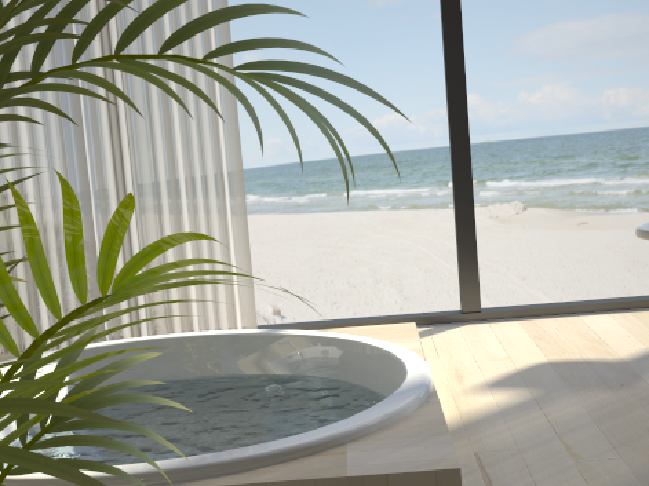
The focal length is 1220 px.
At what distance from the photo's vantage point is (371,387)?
3845 mm

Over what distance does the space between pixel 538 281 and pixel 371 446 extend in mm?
12526

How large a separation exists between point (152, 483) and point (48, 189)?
225cm

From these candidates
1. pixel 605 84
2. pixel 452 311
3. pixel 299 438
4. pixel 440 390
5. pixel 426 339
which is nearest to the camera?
pixel 299 438

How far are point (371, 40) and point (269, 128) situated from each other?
5.38ft

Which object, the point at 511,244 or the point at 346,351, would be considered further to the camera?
the point at 511,244

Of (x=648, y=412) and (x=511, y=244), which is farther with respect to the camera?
(x=511, y=244)

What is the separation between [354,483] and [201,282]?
1.72 metres

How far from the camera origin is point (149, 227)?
15.5 ft

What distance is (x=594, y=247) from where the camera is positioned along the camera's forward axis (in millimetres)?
14991

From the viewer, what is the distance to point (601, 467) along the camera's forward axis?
9.81 ft

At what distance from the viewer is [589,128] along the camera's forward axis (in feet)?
48.6

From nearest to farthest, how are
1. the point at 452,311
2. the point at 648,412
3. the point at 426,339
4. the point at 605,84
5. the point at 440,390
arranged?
1. the point at 648,412
2. the point at 440,390
3. the point at 426,339
4. the point at 452,311
5. the point at 605,84

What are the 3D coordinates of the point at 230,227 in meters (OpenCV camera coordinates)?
(-0.36, -0.06, 4.72)

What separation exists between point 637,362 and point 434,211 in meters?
11.2

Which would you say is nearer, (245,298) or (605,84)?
(245,298)

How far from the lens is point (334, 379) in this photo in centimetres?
401

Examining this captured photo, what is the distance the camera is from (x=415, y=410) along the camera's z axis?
316cm

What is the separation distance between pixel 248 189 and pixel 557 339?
10690 millimetres

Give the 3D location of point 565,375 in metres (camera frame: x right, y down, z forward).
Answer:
(0.77, 0.42, 3.90)

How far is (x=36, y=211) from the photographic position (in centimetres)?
475

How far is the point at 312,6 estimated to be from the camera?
48.4 ft

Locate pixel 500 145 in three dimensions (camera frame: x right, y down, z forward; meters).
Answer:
(2.16, -1.20, 14.96)
